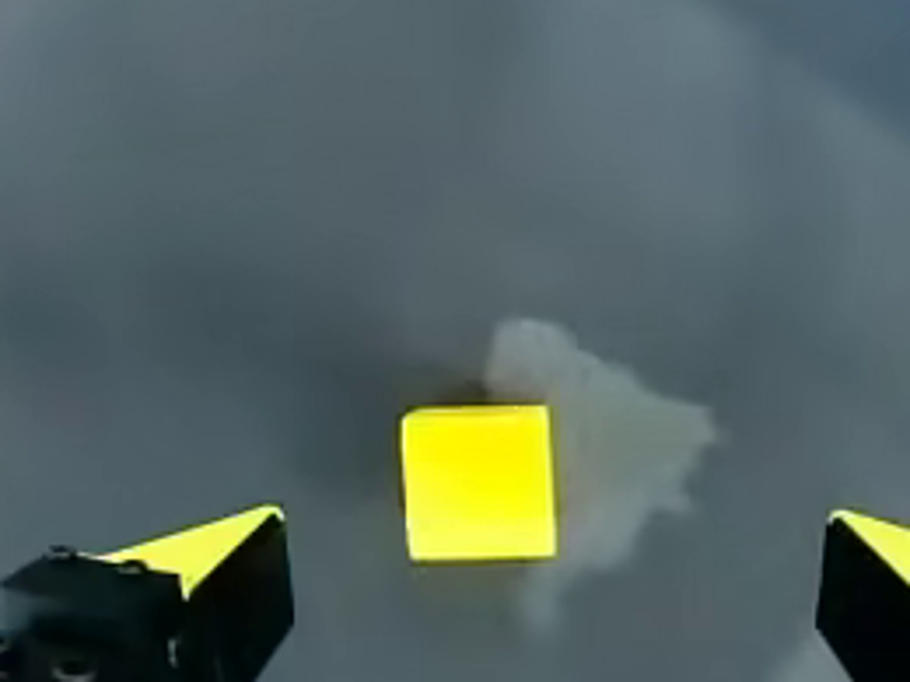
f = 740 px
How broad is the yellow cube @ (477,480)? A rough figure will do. 0.03 m
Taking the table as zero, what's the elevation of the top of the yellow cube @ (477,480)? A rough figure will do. 0.03 m
